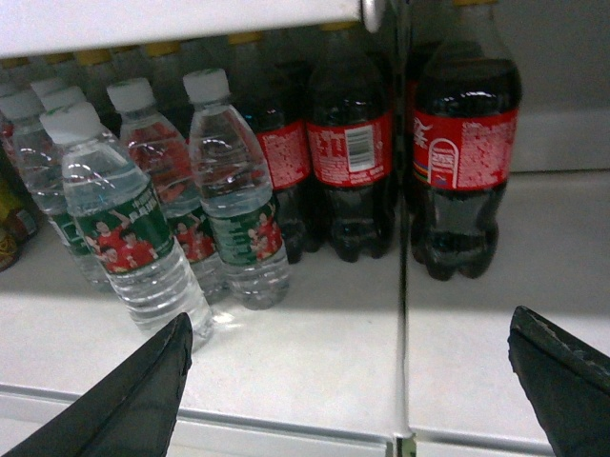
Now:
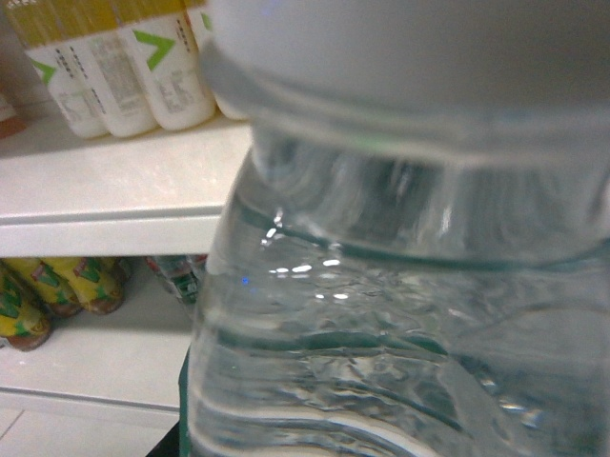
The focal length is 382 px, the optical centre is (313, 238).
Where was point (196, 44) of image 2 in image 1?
out of view
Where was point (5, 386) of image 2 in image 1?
out of view
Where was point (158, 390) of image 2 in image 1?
[24, 367]
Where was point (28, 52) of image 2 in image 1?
out of view
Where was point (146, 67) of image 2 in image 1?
out of view
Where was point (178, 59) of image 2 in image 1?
out of view
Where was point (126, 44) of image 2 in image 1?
out of view
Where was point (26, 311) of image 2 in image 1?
out of view
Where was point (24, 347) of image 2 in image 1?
out of view
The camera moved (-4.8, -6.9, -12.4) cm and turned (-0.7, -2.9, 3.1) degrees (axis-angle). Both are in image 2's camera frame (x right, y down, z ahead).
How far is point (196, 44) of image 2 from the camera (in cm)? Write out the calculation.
In image 1: out of view, so can't triangulate
Depth ~ 35.1 cm
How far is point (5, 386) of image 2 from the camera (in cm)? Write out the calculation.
In image 1: out of view, so can't triangulate
Depth ~ 57.5 cm
